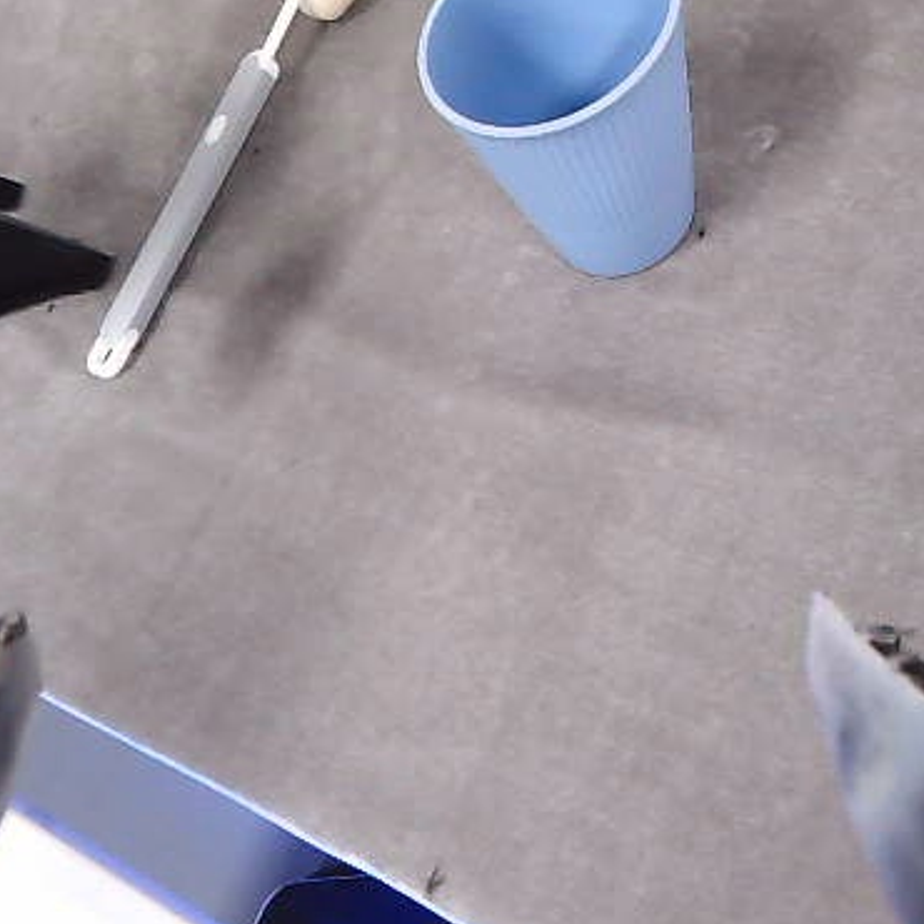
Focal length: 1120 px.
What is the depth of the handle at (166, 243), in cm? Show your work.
Physical size ≈ 16.6 cm
Edges: (97, 376), (266, 56)
Size in pixels = √((266 - 97)² + (376 - 56)²) = 362 px
Distance = focal length × physical size / size in pixels = 1120 × 16.6 / 362 = 51.4 cm
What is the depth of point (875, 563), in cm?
35.4
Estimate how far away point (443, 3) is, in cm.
36.1
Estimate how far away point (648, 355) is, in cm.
40.9
